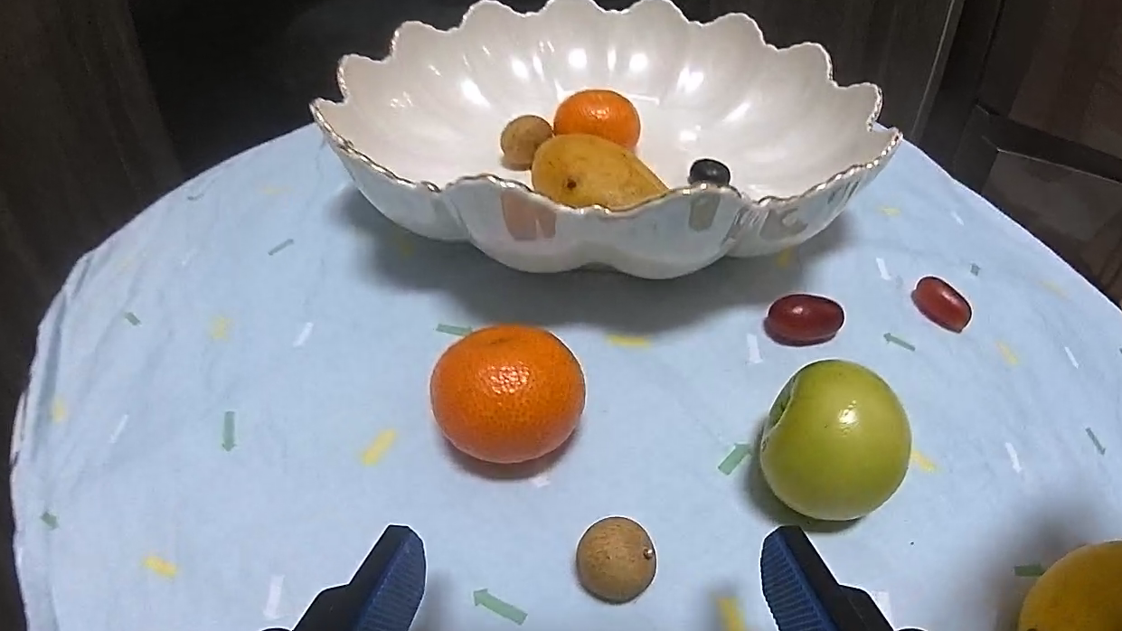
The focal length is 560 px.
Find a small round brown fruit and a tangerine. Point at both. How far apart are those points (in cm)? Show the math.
Small round brown fruit: at (612, 554), depth: about 14.1 cm
Tangerine: at (507, 390), depth: about 15.3 cm
Gap across the image: about 5.1 cm
Depth gap = 15.3 - 14.1 = 1.2 cm
Distance = sqrt(gap across the image^2 + depth gap^2) = sqrt(5.1^2 + 1.2^2) = 5.2 cm
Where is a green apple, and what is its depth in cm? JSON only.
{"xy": [838, 431], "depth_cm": 13.9}
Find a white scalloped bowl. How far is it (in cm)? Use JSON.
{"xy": [417, 126], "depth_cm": 27.2}
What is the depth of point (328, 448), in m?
0.175
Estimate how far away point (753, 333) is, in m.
0.217
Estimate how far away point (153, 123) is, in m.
0.411
